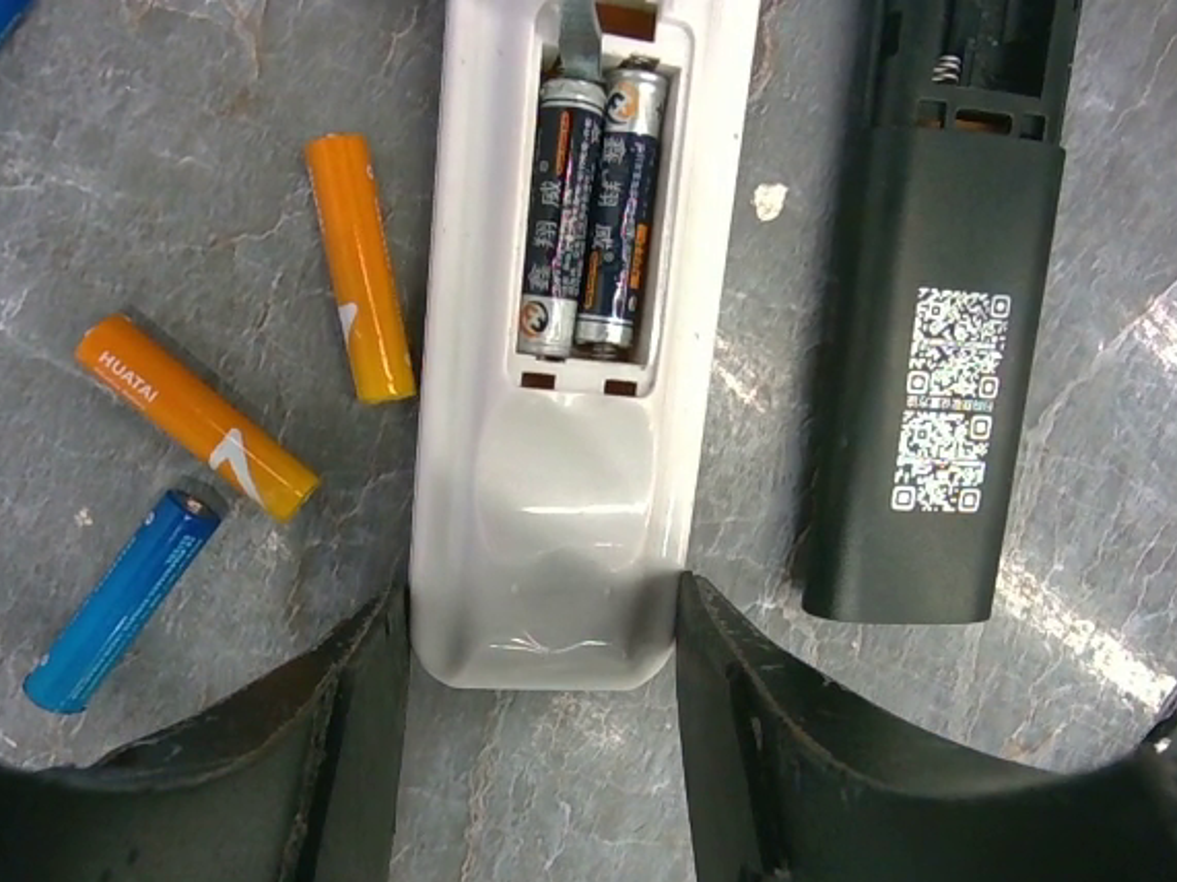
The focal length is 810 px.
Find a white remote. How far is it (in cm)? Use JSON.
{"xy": [545, 557], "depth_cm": 13.9}
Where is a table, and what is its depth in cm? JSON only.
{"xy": [132, 207], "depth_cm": 13.3}
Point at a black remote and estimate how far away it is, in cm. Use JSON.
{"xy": [928, 415], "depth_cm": 14.7}
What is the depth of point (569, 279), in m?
0.129
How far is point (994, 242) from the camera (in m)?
0.143
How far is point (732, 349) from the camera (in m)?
0.154
